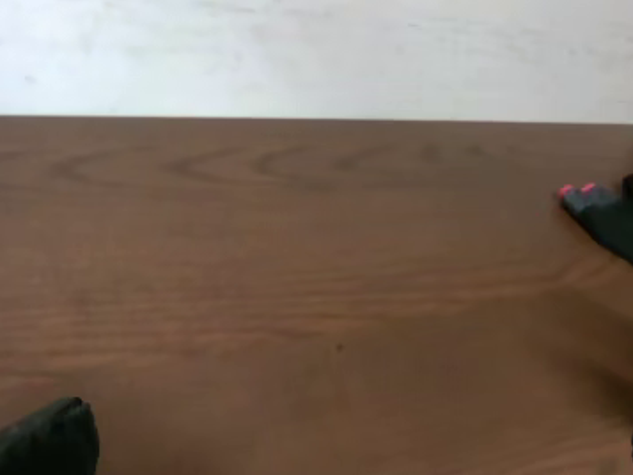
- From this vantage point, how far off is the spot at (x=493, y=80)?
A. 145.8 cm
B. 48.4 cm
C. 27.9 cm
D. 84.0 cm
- D.
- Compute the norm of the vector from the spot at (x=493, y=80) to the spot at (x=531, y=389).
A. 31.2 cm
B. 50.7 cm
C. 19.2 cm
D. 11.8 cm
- B.
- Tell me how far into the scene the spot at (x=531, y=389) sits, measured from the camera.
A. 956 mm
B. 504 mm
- B.
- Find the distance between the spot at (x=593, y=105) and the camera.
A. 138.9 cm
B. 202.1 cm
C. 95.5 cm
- C.
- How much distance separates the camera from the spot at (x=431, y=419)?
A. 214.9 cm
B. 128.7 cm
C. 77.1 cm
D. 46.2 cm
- D.
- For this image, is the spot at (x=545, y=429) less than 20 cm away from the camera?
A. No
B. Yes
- A.
